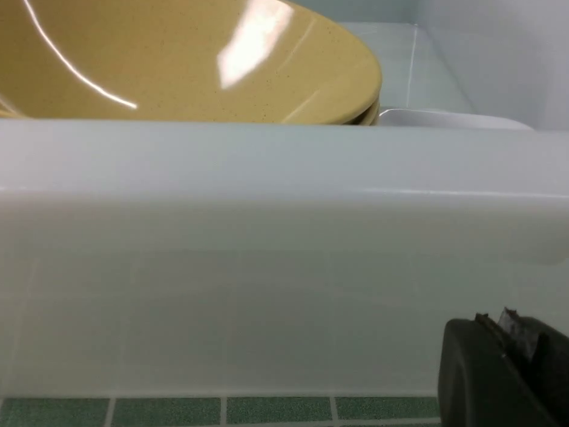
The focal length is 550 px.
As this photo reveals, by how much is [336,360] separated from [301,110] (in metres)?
0.154

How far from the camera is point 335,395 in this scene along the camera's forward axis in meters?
0.237

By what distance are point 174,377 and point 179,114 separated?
17.4 centimetres

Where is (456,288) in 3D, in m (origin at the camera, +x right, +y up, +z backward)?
(0.053, -0.023, -0.169)

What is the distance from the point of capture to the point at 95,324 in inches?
7.28

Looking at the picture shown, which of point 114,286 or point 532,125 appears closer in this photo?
point 114,286

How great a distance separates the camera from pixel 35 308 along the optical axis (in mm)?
176

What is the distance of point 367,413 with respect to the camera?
0.768 ft

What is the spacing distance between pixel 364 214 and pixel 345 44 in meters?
0.195

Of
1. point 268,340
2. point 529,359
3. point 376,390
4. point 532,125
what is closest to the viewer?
point 529,359

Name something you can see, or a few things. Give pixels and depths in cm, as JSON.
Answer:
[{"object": "bowls", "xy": [140, 57], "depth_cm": 34.4}]

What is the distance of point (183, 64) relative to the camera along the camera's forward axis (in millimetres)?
348

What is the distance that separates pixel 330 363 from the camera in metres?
0.211

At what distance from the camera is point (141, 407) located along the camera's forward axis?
0.232 metres

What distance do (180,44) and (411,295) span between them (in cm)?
24.7

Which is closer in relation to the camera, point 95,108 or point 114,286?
point 114,286

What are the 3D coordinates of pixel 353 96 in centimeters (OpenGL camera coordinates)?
(3.5, 5.9, -27.6)

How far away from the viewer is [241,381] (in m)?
0.222
